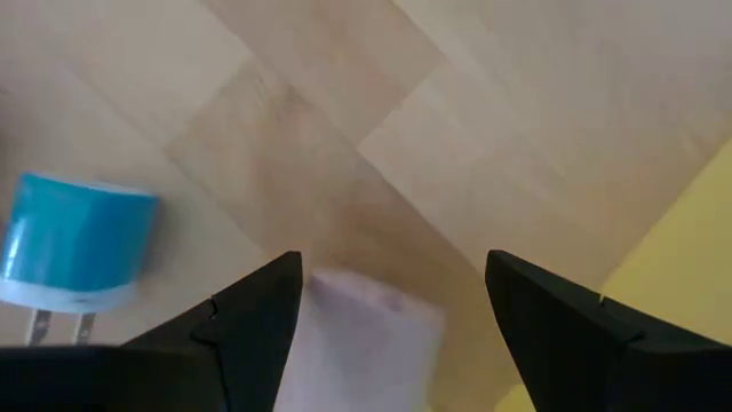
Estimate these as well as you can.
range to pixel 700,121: 5 in
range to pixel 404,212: 5 in
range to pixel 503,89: 5 in
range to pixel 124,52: 5 in
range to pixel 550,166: 5 in
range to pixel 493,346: 5 in
